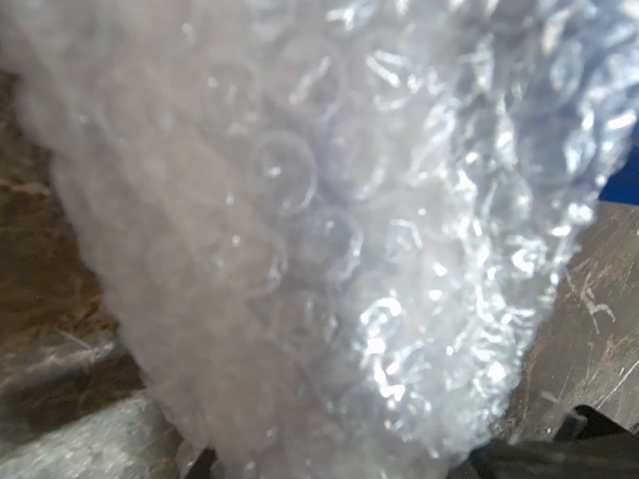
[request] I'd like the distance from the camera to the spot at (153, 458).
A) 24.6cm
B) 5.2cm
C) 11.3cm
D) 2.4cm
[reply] C
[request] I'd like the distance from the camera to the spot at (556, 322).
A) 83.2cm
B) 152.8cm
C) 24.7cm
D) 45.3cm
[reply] C
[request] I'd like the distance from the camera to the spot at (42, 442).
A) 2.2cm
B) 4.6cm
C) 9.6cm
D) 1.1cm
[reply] C
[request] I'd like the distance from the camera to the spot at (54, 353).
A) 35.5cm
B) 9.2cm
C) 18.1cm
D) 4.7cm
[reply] B
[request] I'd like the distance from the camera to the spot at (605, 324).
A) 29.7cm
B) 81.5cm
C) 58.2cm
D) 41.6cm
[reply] A
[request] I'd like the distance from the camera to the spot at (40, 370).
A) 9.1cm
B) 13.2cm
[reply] A
